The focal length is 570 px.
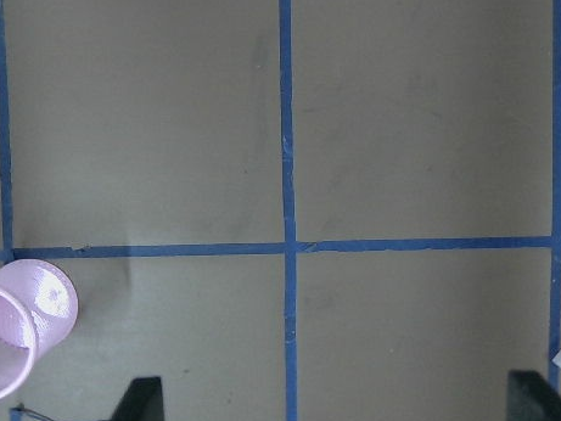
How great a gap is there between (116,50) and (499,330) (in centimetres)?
42.0

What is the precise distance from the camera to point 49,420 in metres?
0.522

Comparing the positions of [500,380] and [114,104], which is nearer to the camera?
[114,104]

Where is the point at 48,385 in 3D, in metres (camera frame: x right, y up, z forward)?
(-0.208, -0.156, 0.518)

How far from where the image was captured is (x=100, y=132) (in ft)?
1.611

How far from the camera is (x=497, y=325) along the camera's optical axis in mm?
514

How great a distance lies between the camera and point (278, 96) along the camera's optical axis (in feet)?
1.603

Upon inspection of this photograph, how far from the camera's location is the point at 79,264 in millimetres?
505

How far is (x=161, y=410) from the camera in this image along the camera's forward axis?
0.148m

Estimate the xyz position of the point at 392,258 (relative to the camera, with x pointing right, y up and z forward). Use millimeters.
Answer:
(100, -43, 506)

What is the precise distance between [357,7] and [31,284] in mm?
351

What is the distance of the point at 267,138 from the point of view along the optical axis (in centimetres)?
49.3

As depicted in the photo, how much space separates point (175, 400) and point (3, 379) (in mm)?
149

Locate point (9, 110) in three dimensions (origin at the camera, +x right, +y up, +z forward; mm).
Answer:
(-234, 87, 488)

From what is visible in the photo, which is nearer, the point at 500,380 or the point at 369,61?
the point at 369,61

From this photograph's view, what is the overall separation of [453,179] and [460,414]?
215 millimetres

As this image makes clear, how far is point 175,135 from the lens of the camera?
492 mm

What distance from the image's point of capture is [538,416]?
12.8 centimetres

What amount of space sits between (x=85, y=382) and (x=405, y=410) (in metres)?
0.290

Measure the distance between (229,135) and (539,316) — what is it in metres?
0.323
